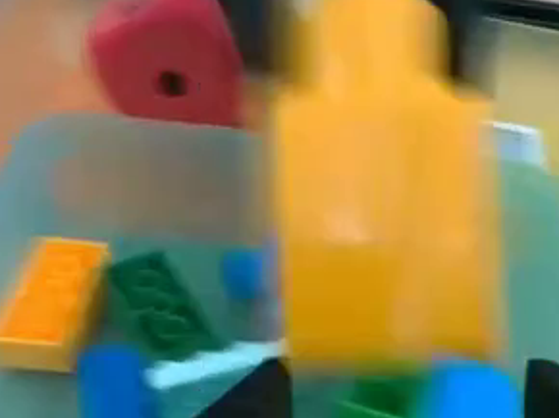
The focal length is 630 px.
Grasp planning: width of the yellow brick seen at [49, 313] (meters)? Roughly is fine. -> Somewhere near 0.04 meters.
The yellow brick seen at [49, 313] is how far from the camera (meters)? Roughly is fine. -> 0.26 meters.
